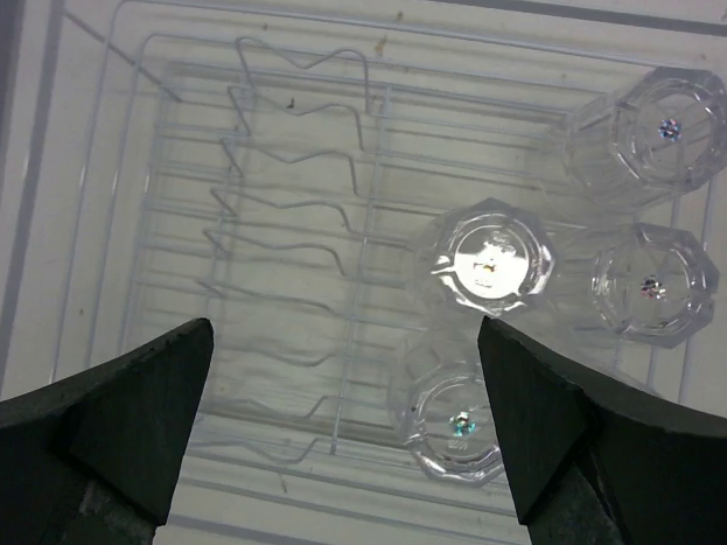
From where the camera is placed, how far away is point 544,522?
0.323ft

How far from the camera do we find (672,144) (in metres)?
0.23

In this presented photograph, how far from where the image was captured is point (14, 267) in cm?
36.9

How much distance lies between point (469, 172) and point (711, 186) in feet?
0.59

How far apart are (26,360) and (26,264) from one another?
78 mm

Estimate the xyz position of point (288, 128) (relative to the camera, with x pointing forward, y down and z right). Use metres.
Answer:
(0.356, -0.112, -0.058)

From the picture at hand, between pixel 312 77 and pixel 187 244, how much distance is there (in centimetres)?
16.3

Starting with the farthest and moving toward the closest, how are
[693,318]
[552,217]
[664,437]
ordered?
[552,217] → [693,318] → [664,437]

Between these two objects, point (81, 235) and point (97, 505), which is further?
point (81, 235)

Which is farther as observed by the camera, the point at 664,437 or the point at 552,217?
the point at 552,217

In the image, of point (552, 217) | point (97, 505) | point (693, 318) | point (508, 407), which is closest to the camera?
point (97, 505)

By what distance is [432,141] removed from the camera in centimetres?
34.9

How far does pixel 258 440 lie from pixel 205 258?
0.486 feet

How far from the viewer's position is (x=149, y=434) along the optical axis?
4.04 inches

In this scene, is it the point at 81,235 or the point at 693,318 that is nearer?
the point at 693,318

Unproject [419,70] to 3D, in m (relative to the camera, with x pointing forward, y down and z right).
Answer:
(0.351, -0.156, 0.043)

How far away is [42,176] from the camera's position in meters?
0.37

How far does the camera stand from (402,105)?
351 millimetres

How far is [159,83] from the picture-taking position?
363 millimetres

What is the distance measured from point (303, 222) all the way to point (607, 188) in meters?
0.21

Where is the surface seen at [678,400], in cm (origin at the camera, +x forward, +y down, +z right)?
(33.4, 9.6, 23.5)

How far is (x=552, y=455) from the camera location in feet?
0.30

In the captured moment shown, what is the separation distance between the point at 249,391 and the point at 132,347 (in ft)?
0.33
